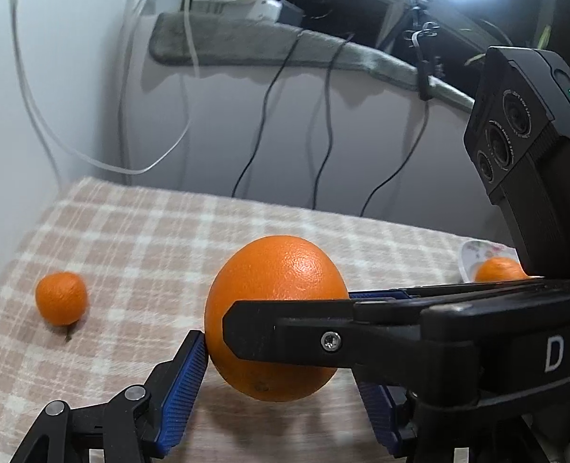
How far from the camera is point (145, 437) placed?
0.180 feet

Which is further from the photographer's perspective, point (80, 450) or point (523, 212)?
point (523, 212)

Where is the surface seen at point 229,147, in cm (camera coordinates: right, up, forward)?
(-8.8, 13.7, 45.2)

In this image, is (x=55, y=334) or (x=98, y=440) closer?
(x=98, y=440)

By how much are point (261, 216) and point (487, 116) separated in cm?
22.2

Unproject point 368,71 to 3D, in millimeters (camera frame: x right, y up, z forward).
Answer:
(124, 242, 377)

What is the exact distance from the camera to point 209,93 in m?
0.392

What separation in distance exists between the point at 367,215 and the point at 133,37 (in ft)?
1.710

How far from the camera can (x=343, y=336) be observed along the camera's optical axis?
6.4 cm

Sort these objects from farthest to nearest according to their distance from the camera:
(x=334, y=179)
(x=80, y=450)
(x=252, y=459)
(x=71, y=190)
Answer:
(x=334, y=179) → (x=71, y=190) → (x=252, y=459) → (x=80, y=450)

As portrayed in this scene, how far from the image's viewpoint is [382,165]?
50.0 cm

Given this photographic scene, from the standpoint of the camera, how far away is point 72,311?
137mm

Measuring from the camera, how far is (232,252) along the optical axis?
0.777ft

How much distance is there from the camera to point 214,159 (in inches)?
18.17

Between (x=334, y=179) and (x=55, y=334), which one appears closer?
(x=55, y=334)

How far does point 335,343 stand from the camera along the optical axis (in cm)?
6.5

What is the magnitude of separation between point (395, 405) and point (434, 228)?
2.032ft

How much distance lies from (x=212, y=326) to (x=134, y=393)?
4.1cm

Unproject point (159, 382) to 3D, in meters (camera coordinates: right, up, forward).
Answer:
(-0.040, -0.047, 0.076)

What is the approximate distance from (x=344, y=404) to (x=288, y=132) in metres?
0.398

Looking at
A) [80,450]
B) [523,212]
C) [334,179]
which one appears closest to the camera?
[80,450]

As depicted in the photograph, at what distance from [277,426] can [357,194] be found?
0.459 metres

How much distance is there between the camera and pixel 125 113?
387 mm
